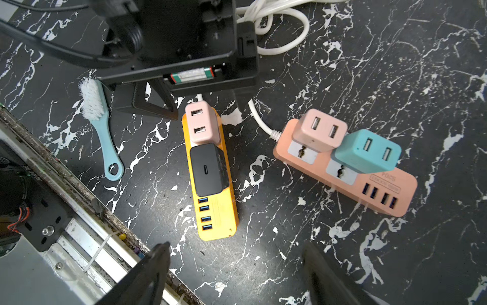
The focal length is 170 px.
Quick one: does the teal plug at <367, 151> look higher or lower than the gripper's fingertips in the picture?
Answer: higher
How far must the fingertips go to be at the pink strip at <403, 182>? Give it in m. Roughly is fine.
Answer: 0.22 m
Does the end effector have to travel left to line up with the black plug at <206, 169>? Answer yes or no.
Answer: yes
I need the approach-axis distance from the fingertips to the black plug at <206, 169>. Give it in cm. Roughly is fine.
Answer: 9 cm
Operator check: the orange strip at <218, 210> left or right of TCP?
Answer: left
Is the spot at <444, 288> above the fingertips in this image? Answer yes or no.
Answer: no
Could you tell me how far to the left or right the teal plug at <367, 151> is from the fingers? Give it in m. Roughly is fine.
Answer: 0.12 m right
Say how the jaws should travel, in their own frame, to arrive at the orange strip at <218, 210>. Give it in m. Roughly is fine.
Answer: 0.02 m left / 0.06 m down / 0.10 m forward
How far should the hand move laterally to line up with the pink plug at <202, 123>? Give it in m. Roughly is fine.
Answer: 0.04 m left
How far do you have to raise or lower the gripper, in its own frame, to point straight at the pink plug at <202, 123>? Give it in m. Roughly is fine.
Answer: 0.03 m up
